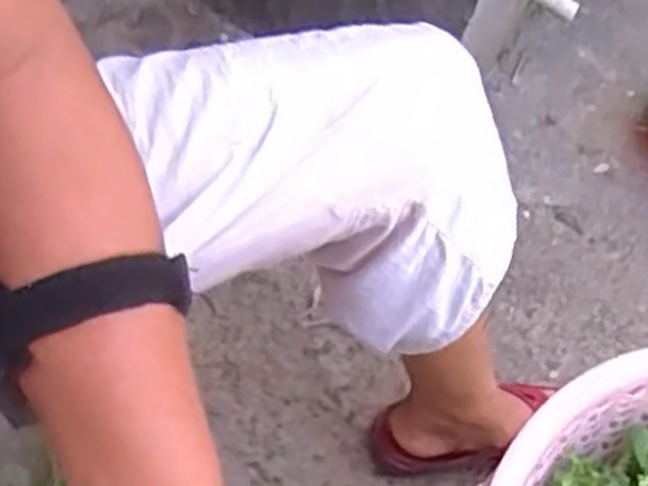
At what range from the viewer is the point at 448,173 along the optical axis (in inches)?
23.95

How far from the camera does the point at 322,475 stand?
35.62 inches

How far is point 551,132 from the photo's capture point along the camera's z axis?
3.760ft

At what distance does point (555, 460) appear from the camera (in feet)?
1.920

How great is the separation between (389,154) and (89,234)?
0.852 ft

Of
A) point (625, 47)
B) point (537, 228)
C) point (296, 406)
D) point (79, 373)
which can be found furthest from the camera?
point (625, 47)

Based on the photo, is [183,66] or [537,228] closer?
[183,66]

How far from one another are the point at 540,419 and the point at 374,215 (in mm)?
160

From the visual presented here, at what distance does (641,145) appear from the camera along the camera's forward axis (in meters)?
1.152

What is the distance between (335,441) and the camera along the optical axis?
919 millimetres

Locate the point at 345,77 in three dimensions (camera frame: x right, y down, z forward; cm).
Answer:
(1.3, -9.7, 56.5)

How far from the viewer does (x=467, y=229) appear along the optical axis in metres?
0.646

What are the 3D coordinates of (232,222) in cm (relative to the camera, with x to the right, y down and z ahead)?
(-5.2, -1.2, 54.9)

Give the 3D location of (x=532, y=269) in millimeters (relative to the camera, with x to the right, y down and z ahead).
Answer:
(230, 29, 1055)

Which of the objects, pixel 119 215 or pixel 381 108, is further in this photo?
pixel 381 108

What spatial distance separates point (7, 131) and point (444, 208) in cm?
33.3

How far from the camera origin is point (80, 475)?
1.175ft

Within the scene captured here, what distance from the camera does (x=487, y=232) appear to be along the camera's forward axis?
0.668 metres

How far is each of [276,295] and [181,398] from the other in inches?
24.22

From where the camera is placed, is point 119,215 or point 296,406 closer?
point 119,215

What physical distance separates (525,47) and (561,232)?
26.3cm

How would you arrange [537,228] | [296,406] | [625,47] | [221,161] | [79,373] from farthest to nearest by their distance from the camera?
[625,47]
[537,228]
[296,406]
[221,161]
[79,373]

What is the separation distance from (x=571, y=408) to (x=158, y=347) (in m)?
0.297
